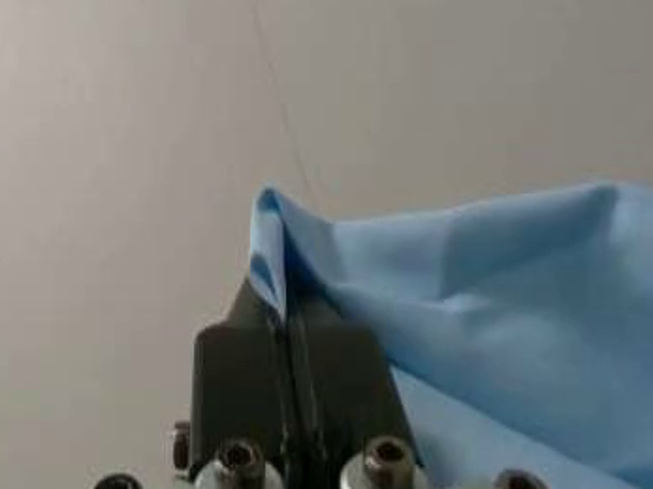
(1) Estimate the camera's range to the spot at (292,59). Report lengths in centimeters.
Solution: ~68.4 centimeters
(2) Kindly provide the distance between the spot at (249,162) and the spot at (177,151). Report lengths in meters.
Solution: ~0.110 meters
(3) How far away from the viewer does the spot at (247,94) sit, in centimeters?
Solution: ~70.3 centimeters
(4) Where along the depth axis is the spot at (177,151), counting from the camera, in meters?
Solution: ~0.753 meters
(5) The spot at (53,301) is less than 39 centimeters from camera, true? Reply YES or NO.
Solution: NO
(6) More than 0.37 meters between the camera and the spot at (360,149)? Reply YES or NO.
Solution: YES
